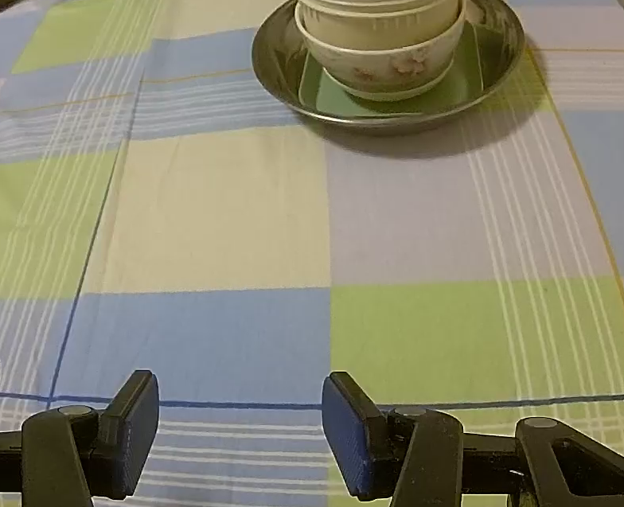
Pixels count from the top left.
[request] I'd like the distance from the camera to pixel (554, 164). A rough figure will do.
[reply] Estimated at 378 millimeters.
[request] which one is more distant pixel (329, 494) or pixel (596, 72)
[reply] My answer is pixel (596, 72).
[request] From where the camera stands, is pixel (407, 79) or pixel (608, 13) closer?
[reply] That would be pixel (407, 79).
[request] Estimate the camera's range to pixel (135, 215). A rough figure will do.
[reply] It's about 412 millimeters away.
[request] Along the viewing direction, how far away is pixel (278, 250)? A rough figure will do.
[reply] Roughly 372 millimeters.
